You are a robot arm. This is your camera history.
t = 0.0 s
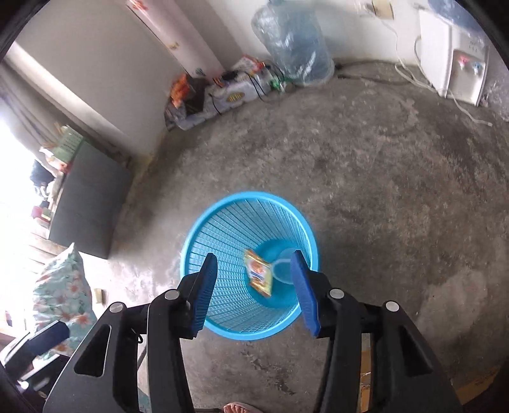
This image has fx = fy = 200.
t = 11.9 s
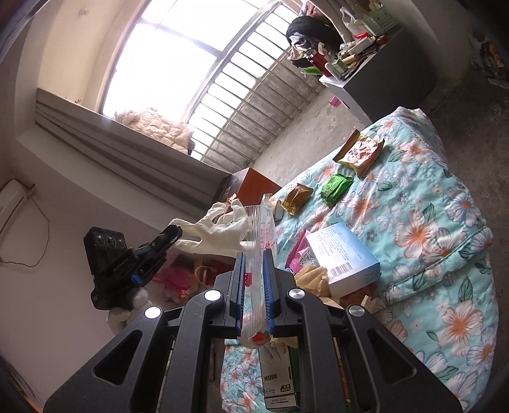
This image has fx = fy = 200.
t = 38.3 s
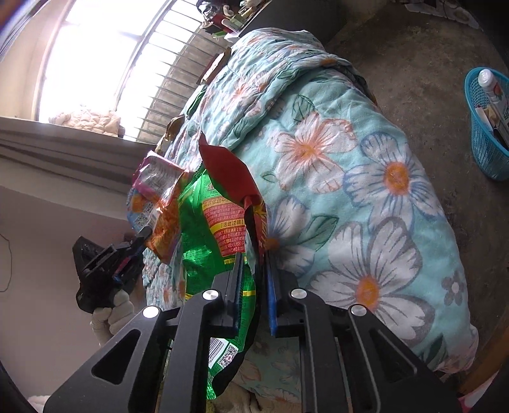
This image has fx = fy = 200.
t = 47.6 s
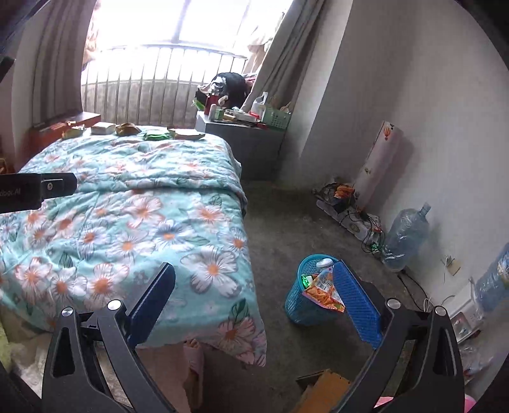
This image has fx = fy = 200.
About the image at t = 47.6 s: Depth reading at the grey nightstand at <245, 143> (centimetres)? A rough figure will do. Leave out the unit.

122

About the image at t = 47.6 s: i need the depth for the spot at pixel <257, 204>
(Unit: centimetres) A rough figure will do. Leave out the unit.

123

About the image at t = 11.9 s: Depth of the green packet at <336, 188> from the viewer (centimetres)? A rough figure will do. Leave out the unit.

36

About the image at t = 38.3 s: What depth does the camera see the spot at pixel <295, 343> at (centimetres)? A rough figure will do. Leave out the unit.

10

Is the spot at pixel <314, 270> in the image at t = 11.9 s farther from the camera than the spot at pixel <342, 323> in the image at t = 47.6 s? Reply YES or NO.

NO.

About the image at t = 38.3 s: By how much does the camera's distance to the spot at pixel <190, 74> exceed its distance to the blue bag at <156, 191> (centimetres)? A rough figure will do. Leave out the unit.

147

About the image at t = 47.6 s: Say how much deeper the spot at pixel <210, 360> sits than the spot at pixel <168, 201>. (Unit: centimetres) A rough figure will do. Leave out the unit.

18

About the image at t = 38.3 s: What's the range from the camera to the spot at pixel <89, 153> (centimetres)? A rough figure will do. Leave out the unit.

107

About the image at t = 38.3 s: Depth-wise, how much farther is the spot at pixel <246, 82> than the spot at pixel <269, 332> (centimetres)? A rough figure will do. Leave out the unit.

8

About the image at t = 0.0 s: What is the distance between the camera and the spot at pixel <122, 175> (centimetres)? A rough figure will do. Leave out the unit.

96

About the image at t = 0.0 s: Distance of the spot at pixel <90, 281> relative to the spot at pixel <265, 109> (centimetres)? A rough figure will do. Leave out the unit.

147

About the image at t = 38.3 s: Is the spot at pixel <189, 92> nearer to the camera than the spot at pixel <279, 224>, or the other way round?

spot at pixel <279, 224>

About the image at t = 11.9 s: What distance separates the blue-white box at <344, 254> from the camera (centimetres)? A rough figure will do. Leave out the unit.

23

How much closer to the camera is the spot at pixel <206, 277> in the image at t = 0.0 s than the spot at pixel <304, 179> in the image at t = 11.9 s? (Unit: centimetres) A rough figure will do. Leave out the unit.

38

